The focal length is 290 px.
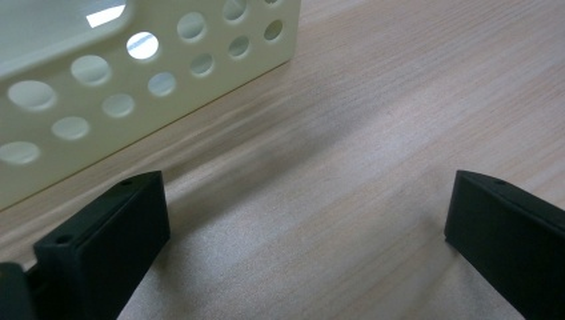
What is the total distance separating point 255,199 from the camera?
102 millimetres

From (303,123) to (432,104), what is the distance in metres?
0.056

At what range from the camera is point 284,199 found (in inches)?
4.02

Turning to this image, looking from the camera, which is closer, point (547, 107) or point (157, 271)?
point (157, 271)

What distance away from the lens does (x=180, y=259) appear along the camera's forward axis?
0.093 metres

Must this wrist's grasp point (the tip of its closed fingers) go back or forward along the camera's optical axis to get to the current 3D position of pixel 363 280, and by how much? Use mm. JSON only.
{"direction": "back", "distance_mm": 23}

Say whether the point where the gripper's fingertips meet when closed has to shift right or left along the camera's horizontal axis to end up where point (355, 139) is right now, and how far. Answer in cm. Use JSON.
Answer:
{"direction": "right", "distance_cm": 1.9}

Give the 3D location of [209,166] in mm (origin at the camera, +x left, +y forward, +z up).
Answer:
(27, 108, -2)

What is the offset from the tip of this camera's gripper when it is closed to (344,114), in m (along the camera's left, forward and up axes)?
(-0.016, 0.005, 0.026)

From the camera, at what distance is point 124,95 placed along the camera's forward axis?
0.092 m

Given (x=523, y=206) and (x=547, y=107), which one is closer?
(x=523, y=206)

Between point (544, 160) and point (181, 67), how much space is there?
5.41 inches

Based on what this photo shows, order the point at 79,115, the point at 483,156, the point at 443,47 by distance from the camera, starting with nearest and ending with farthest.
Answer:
the point at 79,115 → the point at 483,156 → the point at 443,47

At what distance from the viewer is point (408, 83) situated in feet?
0.415

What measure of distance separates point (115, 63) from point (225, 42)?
3.5 cm

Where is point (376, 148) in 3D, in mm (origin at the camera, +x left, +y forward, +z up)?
(-36, 112, 4)

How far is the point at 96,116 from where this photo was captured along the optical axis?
9.0 cm

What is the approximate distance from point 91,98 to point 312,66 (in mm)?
87

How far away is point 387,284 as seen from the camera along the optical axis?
9.0 centimetres

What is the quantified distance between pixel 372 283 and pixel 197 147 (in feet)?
0.254

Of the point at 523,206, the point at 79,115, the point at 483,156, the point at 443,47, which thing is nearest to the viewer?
the point at 523,206

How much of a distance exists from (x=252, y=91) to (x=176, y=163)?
0.143 feet

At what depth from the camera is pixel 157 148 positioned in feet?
0.364

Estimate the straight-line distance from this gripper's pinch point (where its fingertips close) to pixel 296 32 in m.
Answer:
0.060

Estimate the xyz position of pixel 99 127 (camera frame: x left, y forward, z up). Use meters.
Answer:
(0.060, 0.094, 0.011)

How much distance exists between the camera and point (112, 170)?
10.7cm
